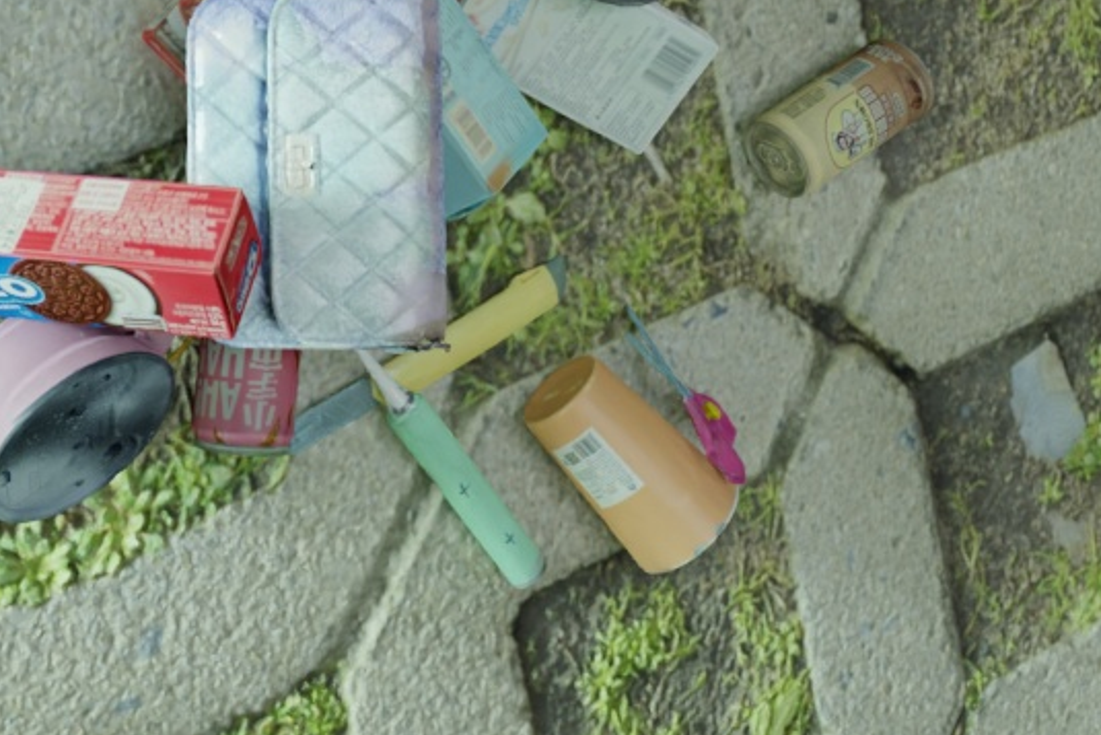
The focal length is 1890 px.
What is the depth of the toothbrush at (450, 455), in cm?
110.0
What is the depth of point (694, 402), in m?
1.139
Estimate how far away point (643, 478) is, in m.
1.099
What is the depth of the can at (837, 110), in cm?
120.5
